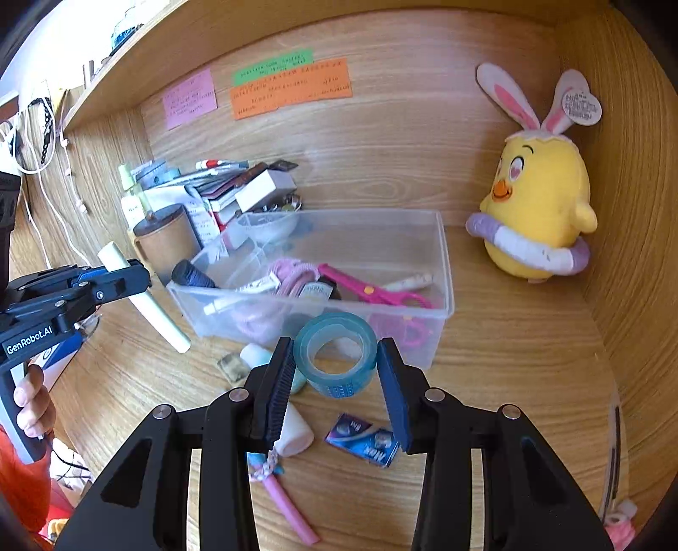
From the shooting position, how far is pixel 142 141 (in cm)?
40.6

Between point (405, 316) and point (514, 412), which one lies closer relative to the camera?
point (514, 412)

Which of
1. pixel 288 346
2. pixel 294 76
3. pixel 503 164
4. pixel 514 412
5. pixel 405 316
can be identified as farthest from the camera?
pixel 294 76

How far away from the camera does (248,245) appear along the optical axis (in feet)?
1.161

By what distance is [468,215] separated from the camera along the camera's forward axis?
363 millimetres

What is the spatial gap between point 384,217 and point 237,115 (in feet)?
1.040

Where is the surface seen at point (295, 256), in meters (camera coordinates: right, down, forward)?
(-0.054, -0.035, 0.363)

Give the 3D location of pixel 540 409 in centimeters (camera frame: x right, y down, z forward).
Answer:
(16.6, 10.3, 14.3)

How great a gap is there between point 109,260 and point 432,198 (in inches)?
15.72

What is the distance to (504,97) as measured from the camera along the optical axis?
211mm

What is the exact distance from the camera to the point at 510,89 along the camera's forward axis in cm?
19.8

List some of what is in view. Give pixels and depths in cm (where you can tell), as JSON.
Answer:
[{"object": "battery pack", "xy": [365, 441], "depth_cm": 15.7}, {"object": "desk", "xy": [509, 360], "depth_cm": 18.8}, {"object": "clear bin", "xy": [441, 271]}, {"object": "teal tape roll", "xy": [335, 352], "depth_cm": 22.6}]

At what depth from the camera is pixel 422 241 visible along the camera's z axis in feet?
0.957

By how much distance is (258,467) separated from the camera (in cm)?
14.5

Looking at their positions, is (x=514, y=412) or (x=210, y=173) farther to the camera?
(x=210, y=173)

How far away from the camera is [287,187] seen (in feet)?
1.268

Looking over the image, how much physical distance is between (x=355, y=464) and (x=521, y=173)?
29.8 centimetres

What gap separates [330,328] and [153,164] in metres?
0.537
